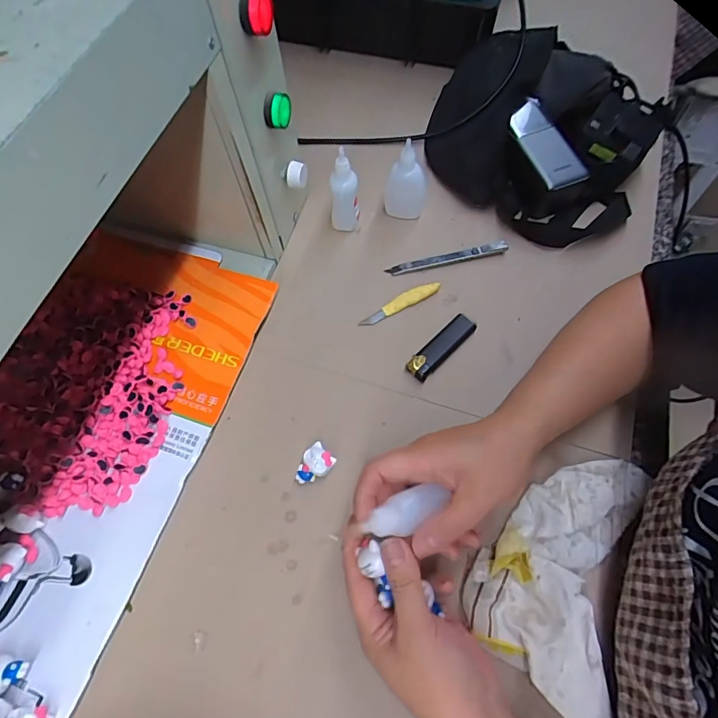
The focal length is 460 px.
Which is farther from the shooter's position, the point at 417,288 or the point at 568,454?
the point at 417,288

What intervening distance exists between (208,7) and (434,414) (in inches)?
13.54

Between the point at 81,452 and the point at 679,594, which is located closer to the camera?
the point at 679,594

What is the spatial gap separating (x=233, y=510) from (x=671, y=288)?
0.419 m

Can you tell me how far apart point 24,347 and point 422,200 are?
433 mm

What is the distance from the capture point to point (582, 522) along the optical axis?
37.4 centimetres

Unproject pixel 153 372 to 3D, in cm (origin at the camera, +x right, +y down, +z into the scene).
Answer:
(-19.3, 1.3, 43.6)

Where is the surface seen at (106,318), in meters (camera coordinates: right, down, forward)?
(-0.248, -0.040, 0.453)

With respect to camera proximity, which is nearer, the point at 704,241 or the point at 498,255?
the point at 498,255

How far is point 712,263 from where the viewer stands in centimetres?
38.2

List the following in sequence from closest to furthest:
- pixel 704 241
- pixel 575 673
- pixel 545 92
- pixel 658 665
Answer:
pixel 658 665 → pixel 575 673 → pixel 545 92 → pixel 704 241

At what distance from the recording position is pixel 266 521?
392 mm

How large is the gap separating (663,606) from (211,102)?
0.440 m

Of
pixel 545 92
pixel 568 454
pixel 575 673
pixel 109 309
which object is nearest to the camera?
pixel 575 673

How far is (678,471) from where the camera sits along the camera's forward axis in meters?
0.307

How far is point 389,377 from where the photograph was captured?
44.5cm

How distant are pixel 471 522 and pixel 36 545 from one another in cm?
34.9

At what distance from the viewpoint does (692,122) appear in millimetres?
1156

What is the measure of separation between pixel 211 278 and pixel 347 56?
1.359ft

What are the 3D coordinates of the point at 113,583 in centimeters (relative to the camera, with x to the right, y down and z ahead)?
(-19.4, 17.7, 36.5)

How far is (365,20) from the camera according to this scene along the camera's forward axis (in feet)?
1.986

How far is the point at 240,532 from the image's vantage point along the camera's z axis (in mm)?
387

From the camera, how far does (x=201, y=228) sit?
0.492m
